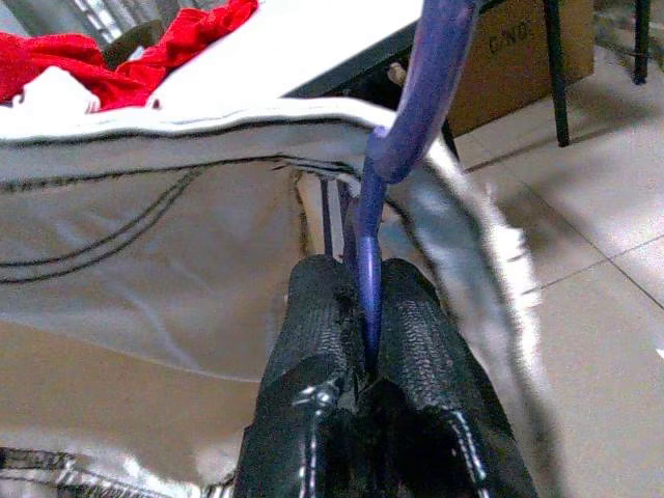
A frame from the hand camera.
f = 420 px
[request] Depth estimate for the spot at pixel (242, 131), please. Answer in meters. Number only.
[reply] 0.087
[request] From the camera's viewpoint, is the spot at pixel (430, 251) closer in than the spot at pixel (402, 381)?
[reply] No
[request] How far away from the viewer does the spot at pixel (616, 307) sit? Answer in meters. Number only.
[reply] 0.849
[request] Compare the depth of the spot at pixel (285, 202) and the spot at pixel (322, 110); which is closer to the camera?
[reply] spot at pixel (322, 110)
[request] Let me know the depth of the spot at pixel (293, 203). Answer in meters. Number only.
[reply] 0.133
